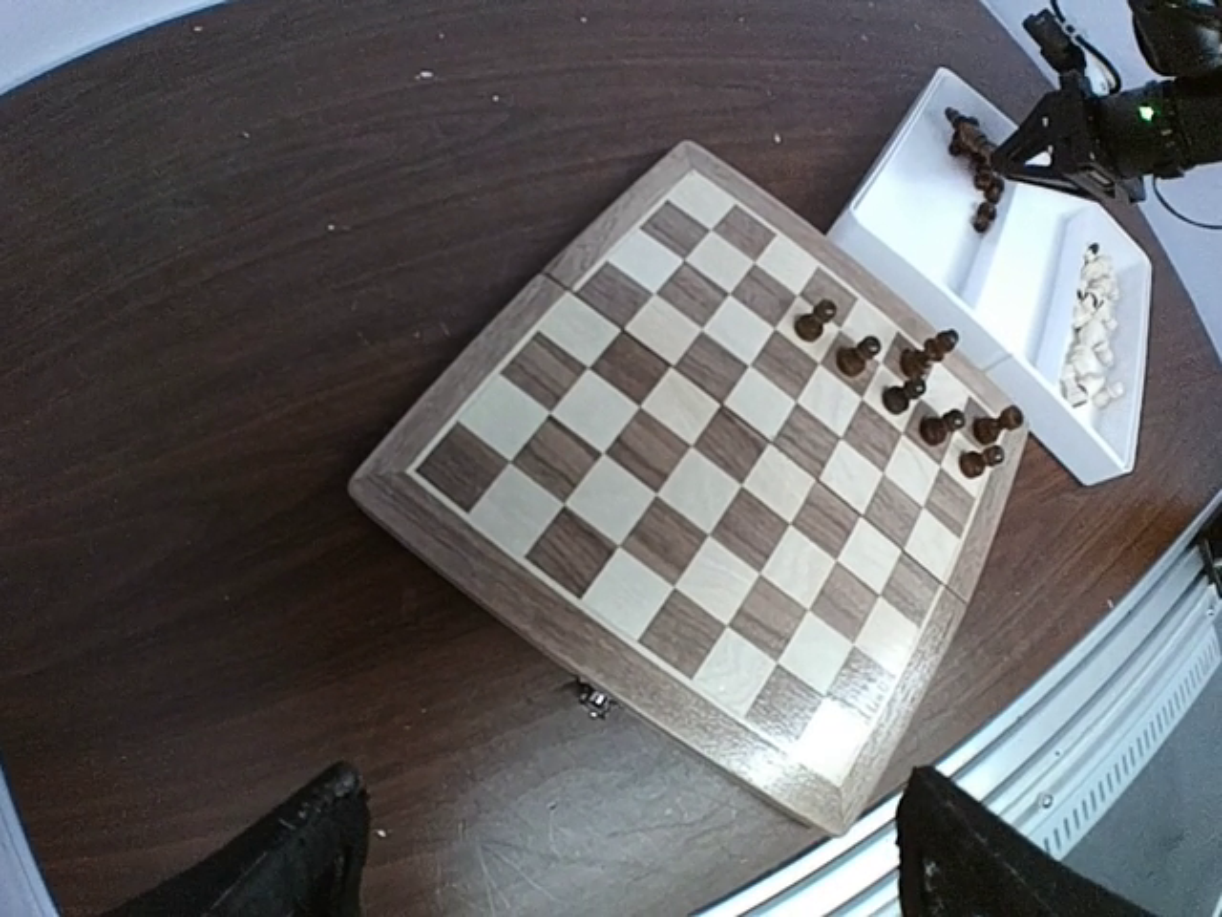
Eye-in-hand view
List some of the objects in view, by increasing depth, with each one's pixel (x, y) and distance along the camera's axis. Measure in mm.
wooden chess board: [674, 465], 299 mm
dark brown chess piece: [852, 360], 325 mm
dark brown chess piece: [808, 327], 328 mm
dark brown chess piece: [936, 430], 328 mm
dark brown chess piece: [896, 400], 329 mm
dark brown chess piece: [972, 465], 332 mm
dark brown chess piece: [986, 430], 341 mm
white chess piece: [1072, 390], 399 mm
white chess piece: [1093, 333], 421 mm
white plastic tray: [1007, 291], 423 mm
dark brown chess piece: [984, 216], 428 mm
white chess piece: [1087, 304], 431 mm
white chess piece: [1104, 287], 446 mm
white chess piece: [1102, 266], 454 mm

